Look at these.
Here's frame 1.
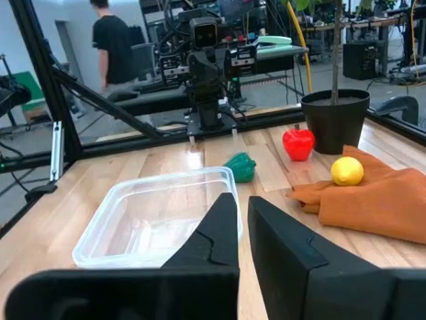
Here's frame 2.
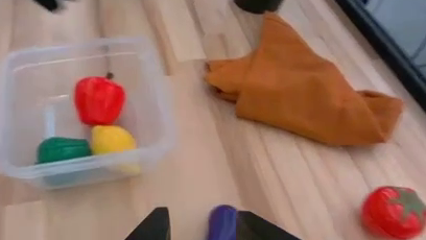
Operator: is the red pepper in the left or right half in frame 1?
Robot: Right.
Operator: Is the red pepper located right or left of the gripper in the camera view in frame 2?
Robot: Left.
